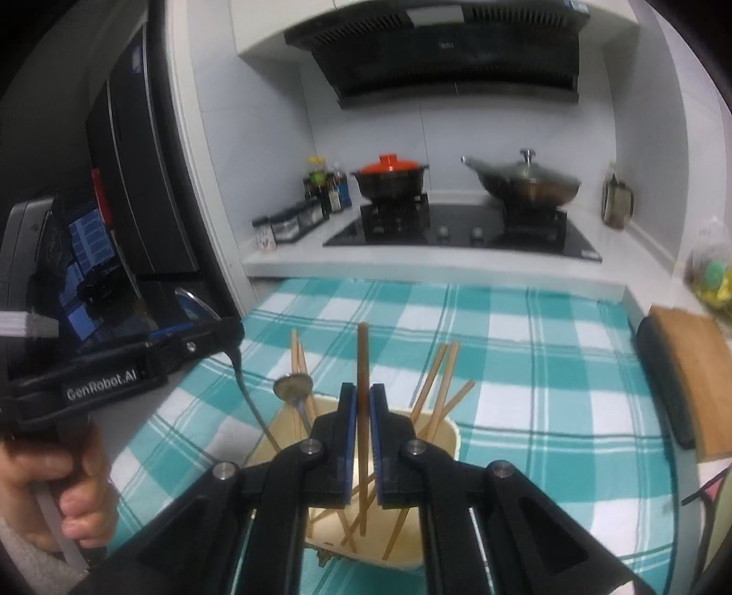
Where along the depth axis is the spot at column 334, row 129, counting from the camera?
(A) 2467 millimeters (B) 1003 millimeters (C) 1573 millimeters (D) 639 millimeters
(B) 1003 millimeters
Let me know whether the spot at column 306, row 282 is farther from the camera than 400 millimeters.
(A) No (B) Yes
(B) Yes
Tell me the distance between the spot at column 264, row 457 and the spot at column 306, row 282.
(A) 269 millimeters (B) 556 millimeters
(B) 556 millimeters
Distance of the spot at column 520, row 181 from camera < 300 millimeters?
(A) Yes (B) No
(B) No
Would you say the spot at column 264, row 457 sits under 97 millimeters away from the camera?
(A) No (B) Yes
(A) No
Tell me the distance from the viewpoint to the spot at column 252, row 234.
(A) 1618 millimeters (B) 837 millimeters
(B) 837 millimeters
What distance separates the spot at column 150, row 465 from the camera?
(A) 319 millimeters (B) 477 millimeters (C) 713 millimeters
(A) 319 millimeters
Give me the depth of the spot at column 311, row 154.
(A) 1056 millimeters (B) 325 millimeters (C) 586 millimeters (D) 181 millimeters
(A) 1056 millimeters
